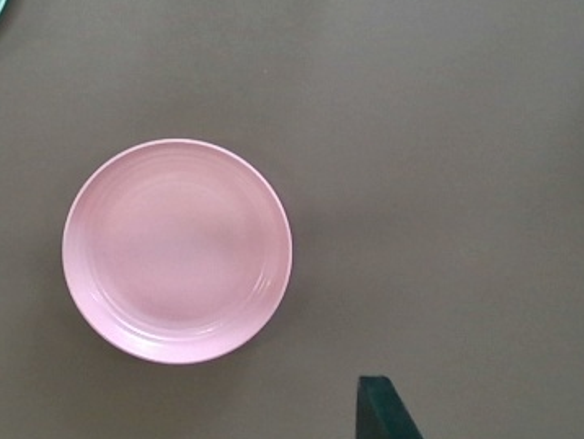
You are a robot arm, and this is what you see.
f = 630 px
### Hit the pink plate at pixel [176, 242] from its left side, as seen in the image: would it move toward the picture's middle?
Yes.

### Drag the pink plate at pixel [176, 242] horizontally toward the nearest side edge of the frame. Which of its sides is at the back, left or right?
Right.

